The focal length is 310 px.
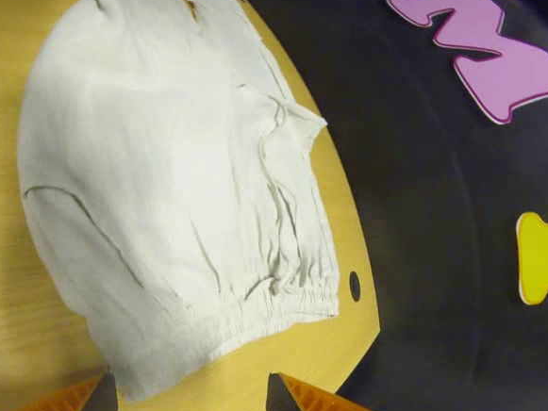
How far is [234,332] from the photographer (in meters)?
0.203

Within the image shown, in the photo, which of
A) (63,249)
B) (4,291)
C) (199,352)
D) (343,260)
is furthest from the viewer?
(343,260)

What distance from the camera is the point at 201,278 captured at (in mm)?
193

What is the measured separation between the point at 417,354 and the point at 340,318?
0.266 meters

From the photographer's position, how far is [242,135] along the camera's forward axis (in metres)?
0.314

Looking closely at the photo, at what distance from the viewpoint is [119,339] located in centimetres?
13.4

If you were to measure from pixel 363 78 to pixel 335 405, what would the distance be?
683mm

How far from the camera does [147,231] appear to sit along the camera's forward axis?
0.557 ft

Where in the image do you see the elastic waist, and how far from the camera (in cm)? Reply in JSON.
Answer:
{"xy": [238, 318], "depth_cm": 20.9}

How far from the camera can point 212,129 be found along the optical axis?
0.887 ft

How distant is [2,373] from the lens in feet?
0.248

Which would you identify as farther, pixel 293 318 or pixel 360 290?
pixel 360 290

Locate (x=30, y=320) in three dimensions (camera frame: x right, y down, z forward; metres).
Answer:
(-0.117, 0.062, 0.101)

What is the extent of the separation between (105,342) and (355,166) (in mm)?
617

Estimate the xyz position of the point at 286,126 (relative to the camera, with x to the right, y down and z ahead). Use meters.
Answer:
(0.022, -0.126, 0.418)

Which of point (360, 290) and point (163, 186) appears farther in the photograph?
point (360, 290)

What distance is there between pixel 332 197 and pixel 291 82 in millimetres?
315

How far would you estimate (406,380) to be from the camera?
48.6 centimetres
